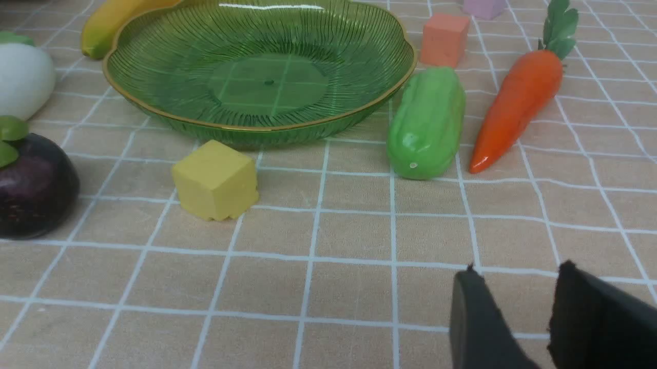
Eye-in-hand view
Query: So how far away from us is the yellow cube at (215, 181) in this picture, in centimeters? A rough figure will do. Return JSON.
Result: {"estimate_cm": 27}
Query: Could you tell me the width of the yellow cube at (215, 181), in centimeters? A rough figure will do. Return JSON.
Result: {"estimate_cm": 5}
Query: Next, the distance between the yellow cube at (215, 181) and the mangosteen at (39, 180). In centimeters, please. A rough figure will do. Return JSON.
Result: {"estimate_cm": 9}
